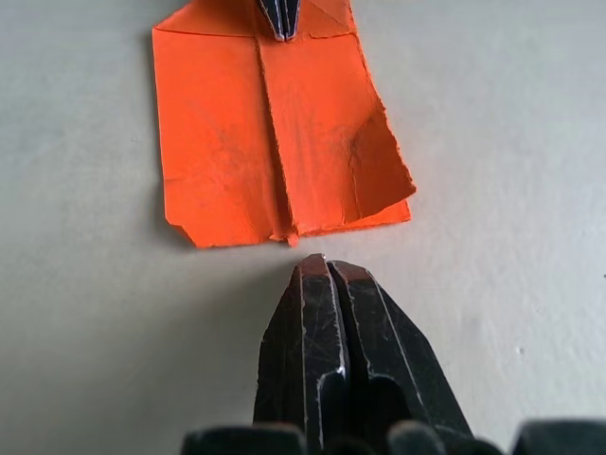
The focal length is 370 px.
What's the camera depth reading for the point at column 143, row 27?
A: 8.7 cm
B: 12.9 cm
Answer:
B
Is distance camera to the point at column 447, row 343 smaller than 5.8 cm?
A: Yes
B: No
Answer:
B
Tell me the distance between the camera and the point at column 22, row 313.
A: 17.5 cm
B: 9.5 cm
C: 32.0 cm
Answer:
B
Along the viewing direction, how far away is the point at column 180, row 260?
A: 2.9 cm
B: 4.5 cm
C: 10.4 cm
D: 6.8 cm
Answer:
C
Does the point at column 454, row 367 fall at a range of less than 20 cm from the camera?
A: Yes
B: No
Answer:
A
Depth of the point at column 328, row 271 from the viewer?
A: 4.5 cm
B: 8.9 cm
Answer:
B
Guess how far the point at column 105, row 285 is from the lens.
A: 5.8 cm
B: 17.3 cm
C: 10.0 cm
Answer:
C
